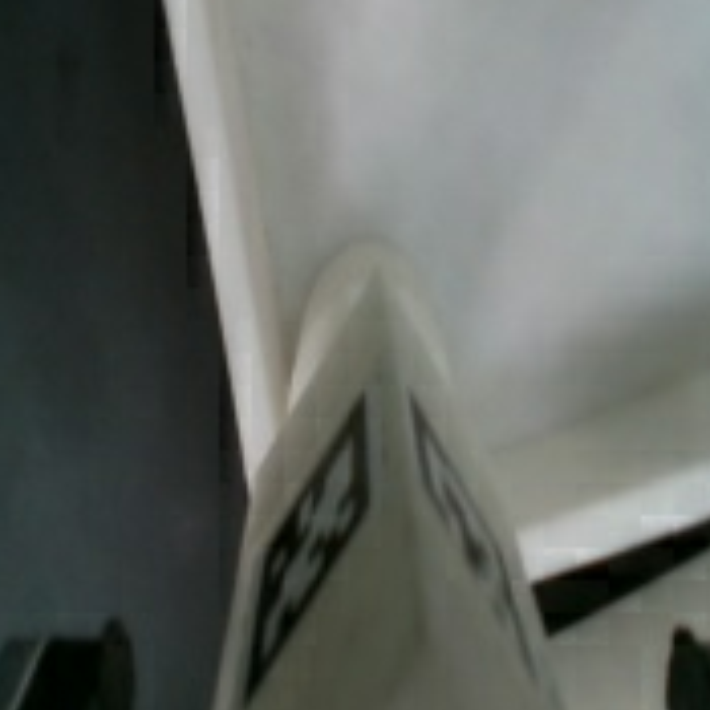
depth of the spot at pixel (164, 306)
a: 6.0 in b: 15.2 in c: 9.5 in
a
Compare the spot at pixel (99, 436) with the spot at pixel (257, 537): which one is closer to the camera?
a: the spot at pixel (99, 436) b: the spot at pixel (257, 537)
b
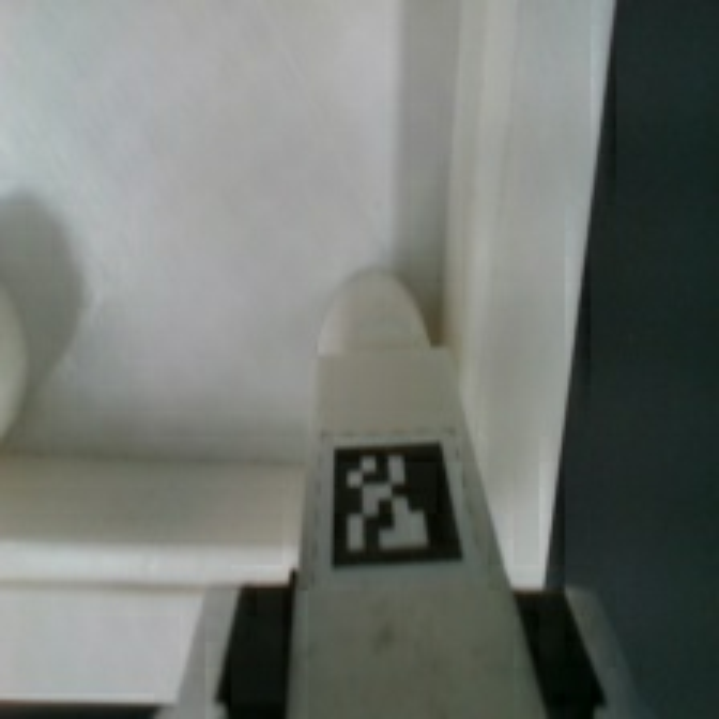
depth of the spot at pixel (248, 393)
a: 20.3 in b: 11.1 in c: 37.2 in d: 6.1 in
d
Compare the spot at pixel (171, 104) with the spot at pixel (341, 399): which one is closer to the camera?
a: the spot at pixel (171, 104) b: the spot at pixel (341, 399)
b
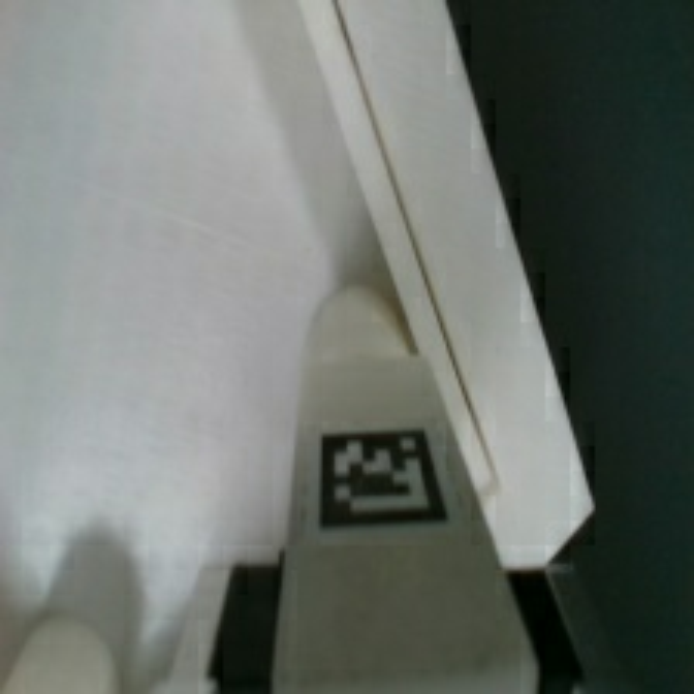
depth of the spot at pixel (329, 227)
a: 5.8 in b: 11.7 in
a
Compare the spot at pixel (429, 190) with the spot at pixel (676, 311): which one is closer to the camera?
a: the spot at pixel (429, 190) b: the spot at pixel (676, 311)
a
